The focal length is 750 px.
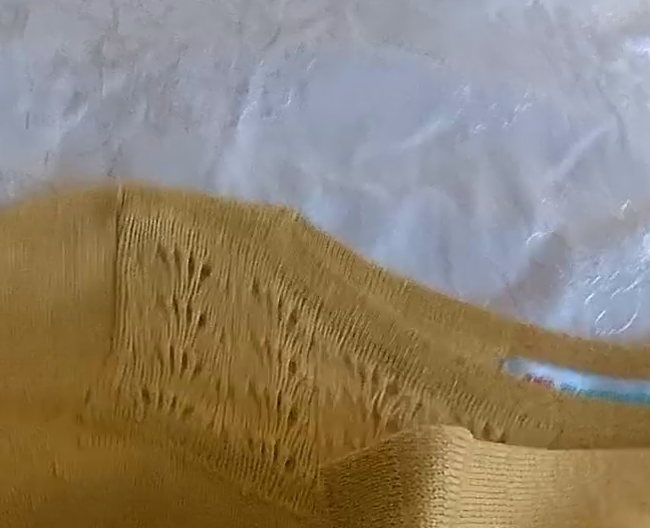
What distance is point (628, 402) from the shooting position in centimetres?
21.0

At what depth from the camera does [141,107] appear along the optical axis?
236mm

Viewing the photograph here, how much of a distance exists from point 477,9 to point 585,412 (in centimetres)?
20.7

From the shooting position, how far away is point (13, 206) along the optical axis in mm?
200

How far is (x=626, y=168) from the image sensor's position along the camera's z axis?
0.282m

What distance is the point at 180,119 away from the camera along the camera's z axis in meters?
0.237

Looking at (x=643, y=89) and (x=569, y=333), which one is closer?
(x=569, y=333)

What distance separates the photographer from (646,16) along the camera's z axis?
0.398 metres

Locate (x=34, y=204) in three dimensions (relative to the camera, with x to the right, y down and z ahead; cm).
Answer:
(-8.1, -1.9, 19.8)

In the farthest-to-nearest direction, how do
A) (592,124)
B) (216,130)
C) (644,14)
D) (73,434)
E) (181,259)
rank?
1. (644,14)
2. (592,124)
3. (216,130)
4. (181,259)
5. (73,434)

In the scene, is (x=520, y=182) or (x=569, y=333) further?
(x=520, y=182)

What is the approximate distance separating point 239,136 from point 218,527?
0.127 m

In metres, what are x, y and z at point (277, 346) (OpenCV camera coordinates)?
(-0.012, 0.021, 0.194)

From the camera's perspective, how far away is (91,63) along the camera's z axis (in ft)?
0.802

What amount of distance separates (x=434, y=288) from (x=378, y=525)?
10.1cm

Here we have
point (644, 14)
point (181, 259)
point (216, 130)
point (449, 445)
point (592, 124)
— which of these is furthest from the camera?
point (644, 14)

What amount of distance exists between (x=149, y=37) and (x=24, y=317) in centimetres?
12.7

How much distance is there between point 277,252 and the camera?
0.208 metres

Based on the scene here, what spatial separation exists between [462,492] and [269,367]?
0.066 m

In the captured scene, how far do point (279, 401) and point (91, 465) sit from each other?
0.050 metres

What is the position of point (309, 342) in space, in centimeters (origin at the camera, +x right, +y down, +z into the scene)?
(-0.4, 2.1, 19.8)

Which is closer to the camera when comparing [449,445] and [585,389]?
[449,445]

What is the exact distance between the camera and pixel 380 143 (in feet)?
0.827
